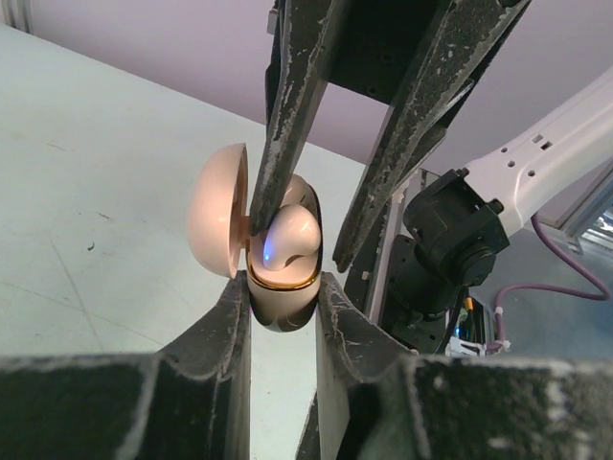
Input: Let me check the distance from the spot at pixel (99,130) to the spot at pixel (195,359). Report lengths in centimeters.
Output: 55.9 cm.
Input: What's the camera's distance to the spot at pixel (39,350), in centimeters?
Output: 31.4 cm.
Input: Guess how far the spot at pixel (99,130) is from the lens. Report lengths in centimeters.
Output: 54.4 cm.
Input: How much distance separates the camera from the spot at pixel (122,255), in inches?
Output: 15.9 in.
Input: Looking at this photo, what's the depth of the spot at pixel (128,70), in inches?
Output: 28.9 in.
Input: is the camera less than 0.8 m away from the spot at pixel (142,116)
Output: Yes.
